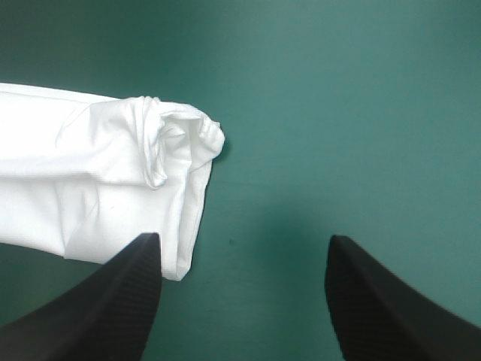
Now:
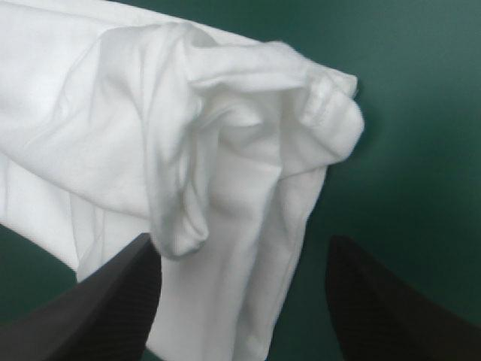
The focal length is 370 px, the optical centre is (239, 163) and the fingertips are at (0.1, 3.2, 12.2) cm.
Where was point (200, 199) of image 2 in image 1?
[162, 163]
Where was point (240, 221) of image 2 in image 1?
[174, 185]
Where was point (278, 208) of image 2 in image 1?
[190, 186]
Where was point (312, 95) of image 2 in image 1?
[203, 124]
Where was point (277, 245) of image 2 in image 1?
[191, 205]
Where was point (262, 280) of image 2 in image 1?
[185, 222]
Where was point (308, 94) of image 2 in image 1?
[202, 123]
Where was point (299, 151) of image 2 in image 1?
[198, 156]
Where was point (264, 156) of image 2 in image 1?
[183, 156]
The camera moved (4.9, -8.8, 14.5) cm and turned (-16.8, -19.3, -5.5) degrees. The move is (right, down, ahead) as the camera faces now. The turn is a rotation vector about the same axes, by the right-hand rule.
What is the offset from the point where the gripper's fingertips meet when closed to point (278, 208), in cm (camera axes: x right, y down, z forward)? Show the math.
Same point in image 1: (190, 186)
Lens distortion: small
Without the rotation = (190, 186) rotated by (16.8, 19.3, 5.5) degrees = (321, 76)
Shift in y = 76 - 208 = -132 px
Pixels from centre = 76 - 163 = -87 px
Depth = (focal length × move down - pixels from centre × move ahead) / shift = (370 × (-8.8) - (-87) × 14.5) / (-132) = (-3256 - (-1261.5)) / (-132) = -1994.5 / (-132) = 15.1 cm
Right of the camera = (x - centre x) × depth / focal length = (278 - 239) × 15.1 / 370 = 1.6 cm
Down from the camera = (y - centre y) × depth / focal length = (208 - 163) × 15.1 / 370 = 1.8 cm
Offset = (right, down, depth) - fingertips = (1.6, 1.8, 15.1) - (0.1, 3.2, 12.2) = (1.5, -1.4, 2.9) cm
Between the fingers? no
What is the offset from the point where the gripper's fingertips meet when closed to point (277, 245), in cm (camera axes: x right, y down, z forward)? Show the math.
Same point in image 1: (191, 205)
Lens distortion: small
Without the rotation = (191, 205) rotated by (16.8, 19.3, 5.5) degrees = (319, 96)
Shift in y = 96 - 245 = -149 px
Pixels from centre = 96 - 163 = -67 px
Depth = (focal length × move down - pixels from centre × move ahead) / shift = (370 × (-8.8) - (-67) × 14.5) / (-149) = (-3256 - (-971.5)) / (-149) = -2284.5 / (-149) = 15.3 cm
Right of the camera = (x - centre x) × depth / focal length = (277 - 239) × 15.3 / 370 = 1.6 cm
Down from the camera = (y - centre y) × depth / focal length = (245 - 163) × 15.3 / 370 = 3.4 cm
Offset = (right, down, depth) - fingertips = (1.6, 3.4, 15.3) - (0.1, 3.2, 12.2) = (1.5, 0.2, 3.1) cm
Between the fingers? no
